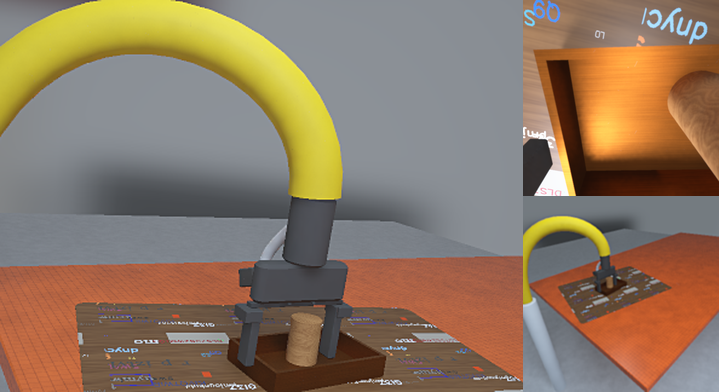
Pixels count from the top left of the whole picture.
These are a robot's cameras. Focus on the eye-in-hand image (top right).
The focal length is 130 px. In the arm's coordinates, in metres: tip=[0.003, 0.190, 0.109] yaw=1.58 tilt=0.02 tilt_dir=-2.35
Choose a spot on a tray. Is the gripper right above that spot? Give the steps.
Tray: pixel (631, 116)
Going straight down, the gripper lands at: (632, 134)
Error right in the image ~ -0.002 m
Error up in the image ~ 0.016 m
Image right, in the arm's axes = (cos(yaw), sin(yaw)) = (cos(1.58), sin(1.58)) = (-0.009, 1.000)
Image up, in the arm's axes = (-sin(yaw), cos(yaw)) = (-1.000, -0.009)
Move = error right * image right + error up * image up = -0.002 * (-0.009, 1.000) + 0.016 * (-1.000, -0.009) = (-0.016, -0.002) m
Goal = tip + move = (0.003, 0.190) + (-0.016, -0.002) = (-0.013, 0.188) m
Length of the move = sqrt((-0.016)**2 + (-0.002)**2) = 0.016 m
Lined up (within 0.02 m)? 0.016 < 0.02, so yes
